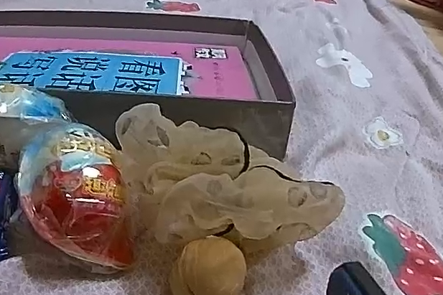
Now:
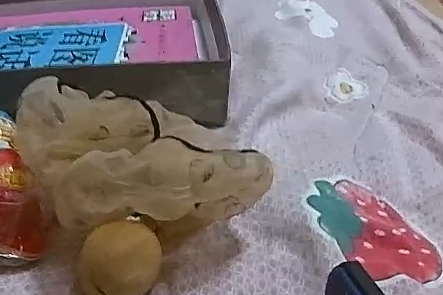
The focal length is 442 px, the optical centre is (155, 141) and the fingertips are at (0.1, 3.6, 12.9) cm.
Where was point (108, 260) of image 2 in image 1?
[205, 271]
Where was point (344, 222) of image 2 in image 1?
[392, 250]
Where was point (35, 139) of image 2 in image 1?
[139, 159]
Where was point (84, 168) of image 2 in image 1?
[187, 188]
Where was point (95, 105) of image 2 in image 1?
[193, 133]
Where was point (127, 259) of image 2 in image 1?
[221, 272]
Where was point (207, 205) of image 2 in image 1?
[286, 229]
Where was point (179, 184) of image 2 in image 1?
[265, 209]
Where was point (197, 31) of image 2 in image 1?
[249, 73]
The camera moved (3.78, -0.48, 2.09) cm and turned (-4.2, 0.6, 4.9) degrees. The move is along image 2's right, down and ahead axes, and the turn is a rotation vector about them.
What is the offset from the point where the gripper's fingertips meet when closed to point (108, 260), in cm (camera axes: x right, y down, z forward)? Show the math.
Same point in image 1: (205, 271)
Lens distortion: small
Without the rotation = (205, 271) rotated by (4.2, -0.6, -4.9) degrees = (209, 232)
Disparity in x = 209 - 108 = 101 px
Pixels from centre = 209 - 155 = 54 px
Depth = (focal length · move right - pixels from centre · move ahead) / disparity = (442 · 3.78 - 54 · 2.09) / 101 = (1670.76 - 112.86) / 101 = 1557.9 / 101 = 15.4 cm
Right of the camera = (x - centre x) · depth / focal length = (108 - 155) · 15.4 / 442 = -1.6 cm
Down from the camera = (y - centre y) · depth / focal length = (260 - 141) · 15.4 / 442 = 4.1 cm
Offset = (right, down, depth) - fingertips = (-1.6, 4.1, 15.4) - (0.1, 3.6, 12.9) = (-1.7, 0.5, 2.5) cm
Would closing now pinch that exact spot? no
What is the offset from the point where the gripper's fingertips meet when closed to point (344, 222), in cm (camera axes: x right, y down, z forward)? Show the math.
Same point in image 1: (392, 250)
Lens distortion: too large to triangulate
Depth ≈ 17.5 cm
Right of the camera ≈ 8.1 cm
Down from the camera ≈ 3.4 cm
Offset = (right, down, depth) - fingertips = (8.1, 3.4, 17.5) - (0.1, 3.6, 12.9) = (8.0, -0.2, 4.6) cm
Would closing now pinch that exact spot? no
